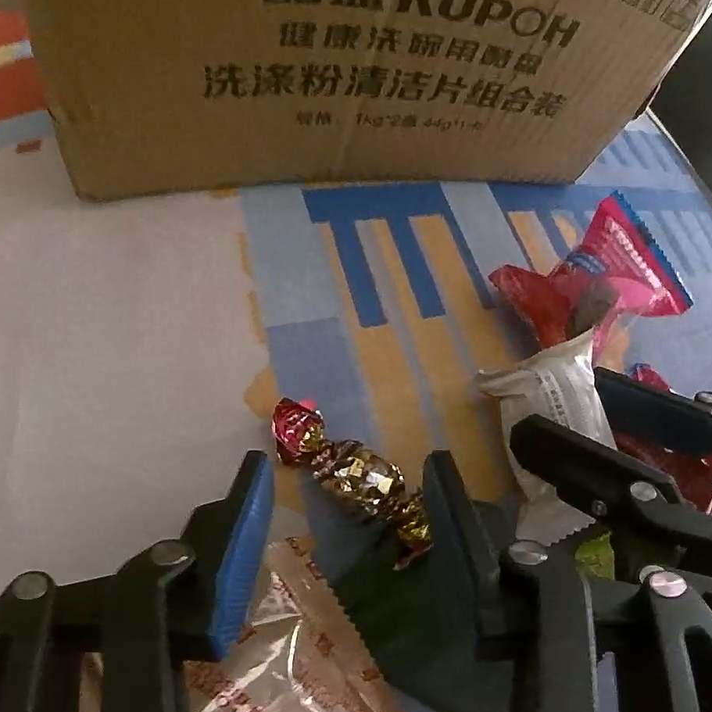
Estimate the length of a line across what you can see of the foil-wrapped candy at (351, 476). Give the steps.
Physical size ≈ 1.6 cm
Opposite edges: (334, 495), (374, 452)
Size in pixels = √((374 - 334)² + (495 - 452)²) = 59 px
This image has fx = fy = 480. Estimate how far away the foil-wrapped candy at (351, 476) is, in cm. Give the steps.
Distance from the camera = focal length · physical size / size in pixels = 480 · 1.6 / 59 = 13.0 cm
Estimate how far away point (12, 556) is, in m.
0.11
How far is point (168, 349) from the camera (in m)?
0.15
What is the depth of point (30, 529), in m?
0.11
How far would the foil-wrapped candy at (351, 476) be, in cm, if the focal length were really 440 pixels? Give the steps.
Distance from the camera = focal length · physical size / size in pixels = 440 · 1.6 / 59 = 11.9 cm
